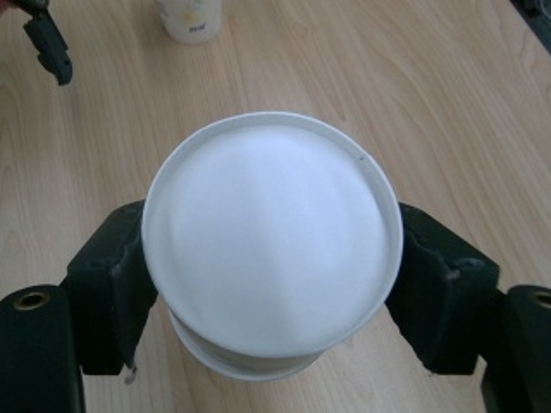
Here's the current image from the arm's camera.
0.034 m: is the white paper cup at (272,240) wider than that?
Yes
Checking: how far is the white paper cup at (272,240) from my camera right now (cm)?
About 8.1 cm
